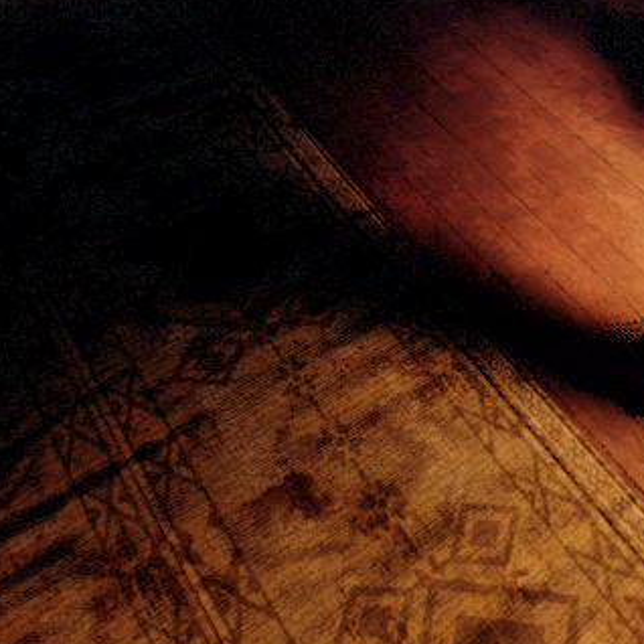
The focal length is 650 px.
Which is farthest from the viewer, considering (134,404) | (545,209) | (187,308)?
(545,209)

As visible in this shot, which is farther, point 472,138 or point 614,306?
point 472,138

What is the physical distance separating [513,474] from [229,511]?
1228 mm

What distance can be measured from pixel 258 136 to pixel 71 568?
7.95 feet

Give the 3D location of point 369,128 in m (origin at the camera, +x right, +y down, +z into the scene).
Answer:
(0.29, -1.21, 3.93)

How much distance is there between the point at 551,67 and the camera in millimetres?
4455

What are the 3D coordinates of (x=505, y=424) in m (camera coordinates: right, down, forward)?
(0.83, 0.45, 3.00)

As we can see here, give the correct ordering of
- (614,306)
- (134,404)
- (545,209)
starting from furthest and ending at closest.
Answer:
(545,209)
(614,306)
(134,404)

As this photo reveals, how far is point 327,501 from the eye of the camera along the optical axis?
8.95ft

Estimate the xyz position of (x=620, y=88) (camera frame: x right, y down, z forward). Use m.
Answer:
(2.08, -1.64, 4.42)

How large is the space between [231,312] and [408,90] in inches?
81.4

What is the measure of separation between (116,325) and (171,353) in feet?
0.98

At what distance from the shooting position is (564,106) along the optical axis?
14.0ft

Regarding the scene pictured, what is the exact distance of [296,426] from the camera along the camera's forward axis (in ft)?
9.42

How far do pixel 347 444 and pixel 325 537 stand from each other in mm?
399

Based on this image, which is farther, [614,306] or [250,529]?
[614,306]

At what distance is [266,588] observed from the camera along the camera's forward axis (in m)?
2.54

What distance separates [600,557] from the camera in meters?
2.76

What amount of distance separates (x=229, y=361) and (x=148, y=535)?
0.81 meters

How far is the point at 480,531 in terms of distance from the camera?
2.75m

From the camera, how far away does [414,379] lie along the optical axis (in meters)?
3.05

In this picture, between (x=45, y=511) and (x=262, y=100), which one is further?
(x=262, y=100)

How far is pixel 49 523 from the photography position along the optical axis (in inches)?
101
